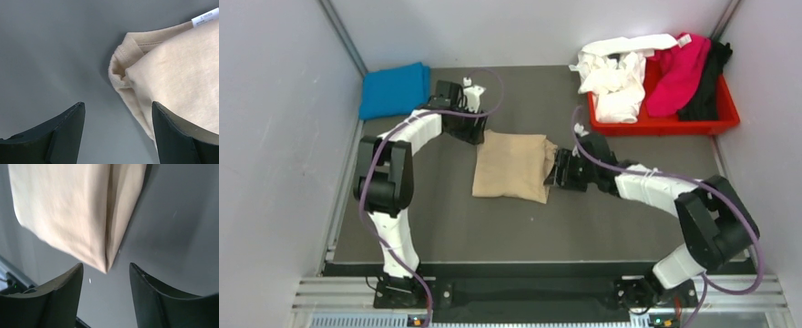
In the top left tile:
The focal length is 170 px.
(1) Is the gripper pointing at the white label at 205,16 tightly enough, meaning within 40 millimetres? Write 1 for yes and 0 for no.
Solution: 0
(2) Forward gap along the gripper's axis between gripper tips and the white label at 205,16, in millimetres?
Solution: 75 millimetres.
